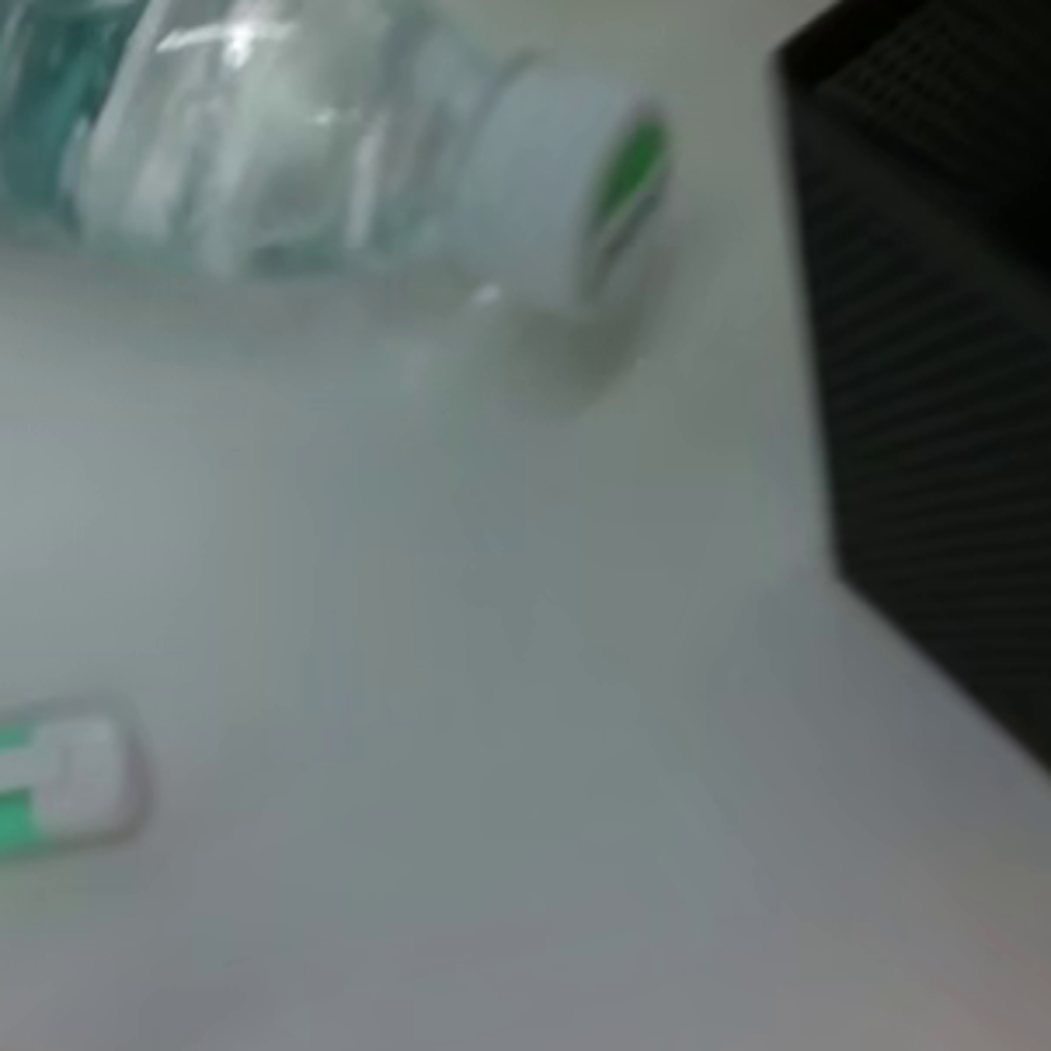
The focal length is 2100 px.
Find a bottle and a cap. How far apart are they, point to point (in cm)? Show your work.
Bottle: pixel (92, 33), depth ≈ 28.5 cm
Cap: pixel (565, 179), depth ≈ 27.1 cm
Offset across the image ≈ 6.7 cm
Depth offset = 28.5 - 27.1 = 1.4 cm
Straight-line distance = √(offset across the image² + depth offset²) = √(6.7² + 1.4²) = 6.8 cm
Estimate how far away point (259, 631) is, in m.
0.29
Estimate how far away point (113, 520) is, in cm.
30.7
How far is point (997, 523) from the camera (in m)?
0.22
